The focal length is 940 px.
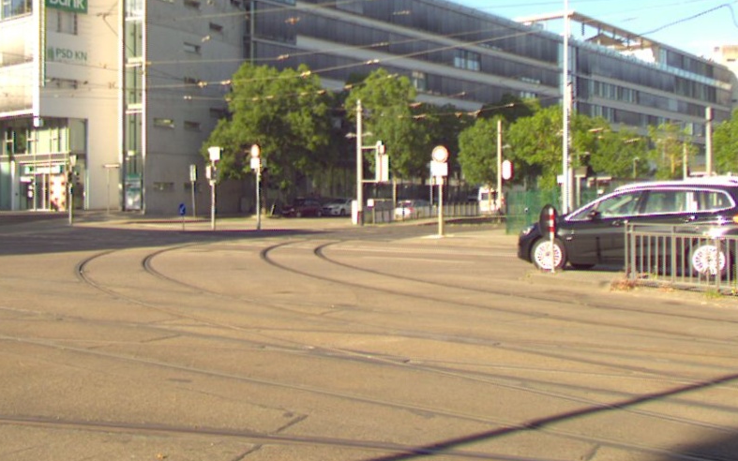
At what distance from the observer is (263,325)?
1163 cm

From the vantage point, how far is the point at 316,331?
36.9 feet

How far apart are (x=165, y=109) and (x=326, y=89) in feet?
38.0

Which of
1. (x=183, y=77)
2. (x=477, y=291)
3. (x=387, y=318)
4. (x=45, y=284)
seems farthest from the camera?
(x=183, y=77)

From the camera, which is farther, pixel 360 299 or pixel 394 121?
pixel 394 121

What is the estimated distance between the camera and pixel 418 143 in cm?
6111

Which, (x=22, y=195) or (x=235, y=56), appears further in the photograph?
(x=235, y=56)

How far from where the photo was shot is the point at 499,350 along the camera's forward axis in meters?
9.86

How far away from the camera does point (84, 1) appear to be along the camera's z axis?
6360 cm

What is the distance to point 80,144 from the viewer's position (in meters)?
63.6

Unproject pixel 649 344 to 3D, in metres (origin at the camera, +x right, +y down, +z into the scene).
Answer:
(2.83, 1.13, 10.23)

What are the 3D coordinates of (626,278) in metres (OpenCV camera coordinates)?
(4.02, 0.73, 15.67)

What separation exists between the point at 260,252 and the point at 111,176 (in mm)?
42095

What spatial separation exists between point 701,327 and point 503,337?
2.53m

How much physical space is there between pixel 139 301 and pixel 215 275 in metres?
4.56

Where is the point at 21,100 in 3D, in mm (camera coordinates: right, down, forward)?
(-24168, -8770, 62141)

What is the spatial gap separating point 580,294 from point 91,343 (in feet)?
25.6

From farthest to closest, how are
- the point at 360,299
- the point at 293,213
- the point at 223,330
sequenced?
the point at 293,213 → the point at 360,299 → the point at 223,330

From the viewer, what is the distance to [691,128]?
169ft

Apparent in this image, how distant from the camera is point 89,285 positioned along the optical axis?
17.0m

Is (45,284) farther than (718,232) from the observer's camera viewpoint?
Yes

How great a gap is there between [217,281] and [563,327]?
7897 mm

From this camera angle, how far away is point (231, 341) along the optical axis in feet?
33.7
